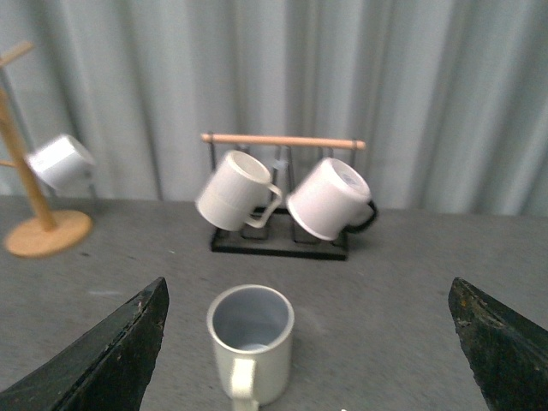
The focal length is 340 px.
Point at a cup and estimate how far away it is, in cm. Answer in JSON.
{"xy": [250, 318], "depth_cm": 38.5}
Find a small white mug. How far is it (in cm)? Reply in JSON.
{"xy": [331, 199], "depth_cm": 46.1}
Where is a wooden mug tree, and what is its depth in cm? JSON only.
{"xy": [46, 235], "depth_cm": 58.6}
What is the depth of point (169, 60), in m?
0.568
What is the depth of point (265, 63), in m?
0.572
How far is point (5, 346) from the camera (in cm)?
40.6
